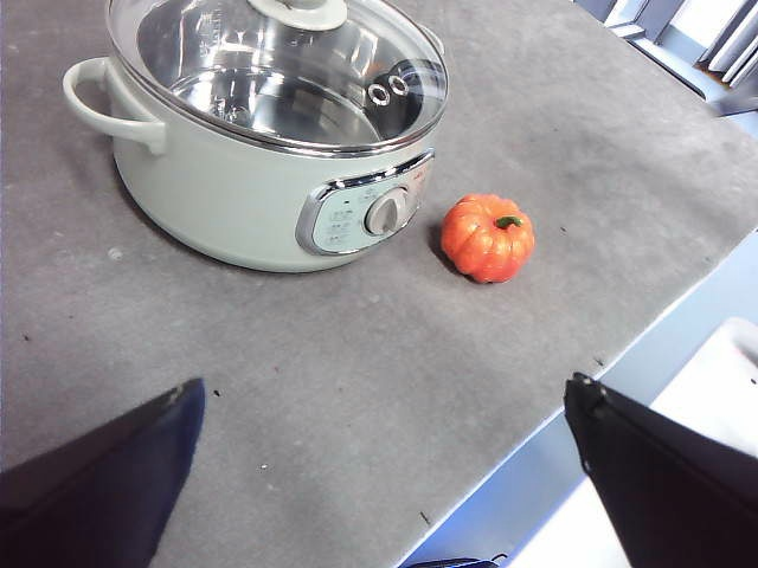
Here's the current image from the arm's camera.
Q: 0.043 m of clearance, enough for the orange pumpkin?
A: no
Q: Jaw opening for the knob seen at <391, 212> (m)? Tell me briefly.
A: Somewhere near 0.039 m.
Q: What's the depth of the knob seen at <391, 212> in this frame (m)? Answer in a sentence.
A: I'd estimate 0.388 m.
